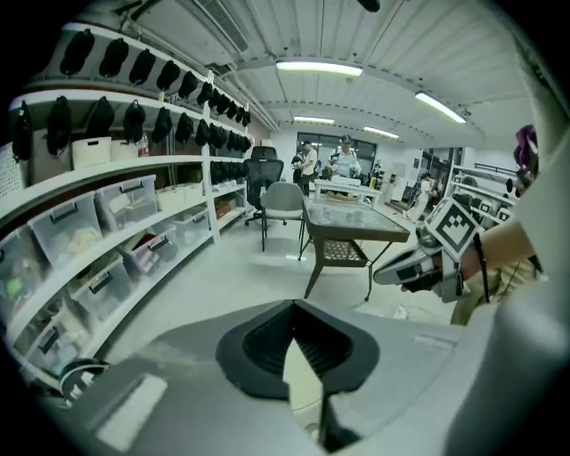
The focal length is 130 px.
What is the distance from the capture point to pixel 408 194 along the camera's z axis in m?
4.271

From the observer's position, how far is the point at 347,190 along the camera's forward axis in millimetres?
1374

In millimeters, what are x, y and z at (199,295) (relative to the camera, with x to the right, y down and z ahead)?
(-698, 505, 895)

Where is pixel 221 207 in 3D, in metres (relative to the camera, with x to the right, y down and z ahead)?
(-1.007, -0.373, 1.914)

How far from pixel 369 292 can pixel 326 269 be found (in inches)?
17.83

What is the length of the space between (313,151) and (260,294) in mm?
3018

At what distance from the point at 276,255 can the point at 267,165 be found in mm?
1100

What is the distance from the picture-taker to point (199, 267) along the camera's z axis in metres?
1.167

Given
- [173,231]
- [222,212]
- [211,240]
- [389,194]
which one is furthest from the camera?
[389,194]

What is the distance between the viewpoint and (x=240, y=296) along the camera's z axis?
951mm

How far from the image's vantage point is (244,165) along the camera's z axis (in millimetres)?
1617

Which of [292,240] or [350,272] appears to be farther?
[292,240]

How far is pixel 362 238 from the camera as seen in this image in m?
0.629

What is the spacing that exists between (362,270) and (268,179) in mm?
1566

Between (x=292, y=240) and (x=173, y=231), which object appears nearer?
(x=173, y=231)

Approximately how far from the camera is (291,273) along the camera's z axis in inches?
47.76

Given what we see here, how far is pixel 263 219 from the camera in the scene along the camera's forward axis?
141.5 cm

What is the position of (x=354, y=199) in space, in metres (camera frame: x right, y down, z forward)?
(0.765, -0.369, 1.410)

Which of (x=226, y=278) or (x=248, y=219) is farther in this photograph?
(x=248, y=219)

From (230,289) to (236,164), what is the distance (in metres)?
1.621

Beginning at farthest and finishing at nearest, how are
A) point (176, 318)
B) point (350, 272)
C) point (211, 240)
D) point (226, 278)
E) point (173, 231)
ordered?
point (211, 240) → point (350, 272) → point (226, 278) → point (173, 231) → point (176, 318)

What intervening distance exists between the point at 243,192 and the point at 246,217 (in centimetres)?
45.5

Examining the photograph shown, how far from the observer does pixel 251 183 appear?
172.6 cm
